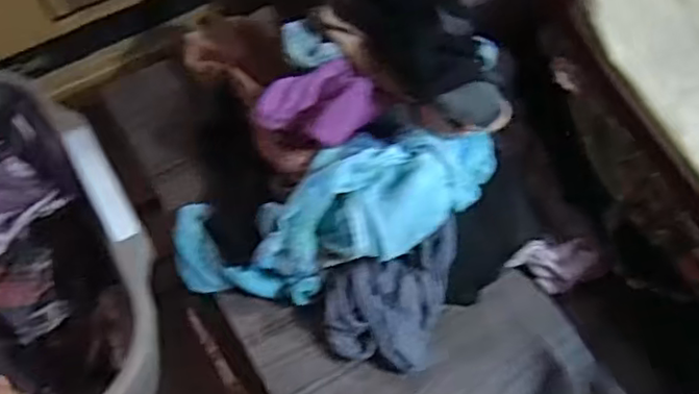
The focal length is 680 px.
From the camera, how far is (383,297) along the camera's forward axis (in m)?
0.544

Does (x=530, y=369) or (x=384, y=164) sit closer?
(x=384, y=164)

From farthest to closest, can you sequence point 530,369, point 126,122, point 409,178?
point 126,122
point 530,369
point 409,178

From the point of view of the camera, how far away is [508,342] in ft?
1.853

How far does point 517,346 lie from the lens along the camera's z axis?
1.844ft

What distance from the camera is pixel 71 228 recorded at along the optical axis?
0.700 m

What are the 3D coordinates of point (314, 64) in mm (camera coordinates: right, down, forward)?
(-28, -107, 543)

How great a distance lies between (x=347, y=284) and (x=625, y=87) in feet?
0.843

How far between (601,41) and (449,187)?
15.4cm

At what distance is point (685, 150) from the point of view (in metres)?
0.453

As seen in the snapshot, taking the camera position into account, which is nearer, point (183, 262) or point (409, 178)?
point (409, 178)

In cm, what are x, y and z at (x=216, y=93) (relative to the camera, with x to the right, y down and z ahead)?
(-12.4, -9.7, 63.8)

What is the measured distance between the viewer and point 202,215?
1.930ft

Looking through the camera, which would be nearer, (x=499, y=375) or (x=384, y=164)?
(x=384, y=164)

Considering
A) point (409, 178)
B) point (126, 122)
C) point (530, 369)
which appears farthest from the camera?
point (126, 122)

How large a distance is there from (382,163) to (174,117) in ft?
0.789

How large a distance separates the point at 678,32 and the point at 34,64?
0.606 m

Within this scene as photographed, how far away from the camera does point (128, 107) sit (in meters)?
0.655

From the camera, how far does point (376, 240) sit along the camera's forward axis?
49.2 centimetres

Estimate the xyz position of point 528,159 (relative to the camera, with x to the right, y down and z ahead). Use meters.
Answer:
(0.162, -0.033, 0.608)

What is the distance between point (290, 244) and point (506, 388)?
21.0cm

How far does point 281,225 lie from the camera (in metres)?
0.514

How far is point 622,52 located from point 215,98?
35.9 cm
